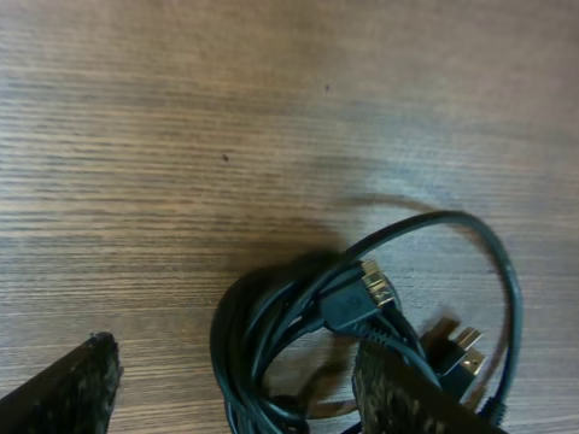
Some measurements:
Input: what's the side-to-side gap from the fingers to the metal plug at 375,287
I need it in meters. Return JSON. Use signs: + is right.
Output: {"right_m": 0.052}
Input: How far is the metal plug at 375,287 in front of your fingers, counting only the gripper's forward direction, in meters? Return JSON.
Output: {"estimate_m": 0.052}
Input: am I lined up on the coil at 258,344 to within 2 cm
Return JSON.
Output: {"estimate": false}
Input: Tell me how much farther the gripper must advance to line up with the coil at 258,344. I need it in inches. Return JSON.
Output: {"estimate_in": 1.7}
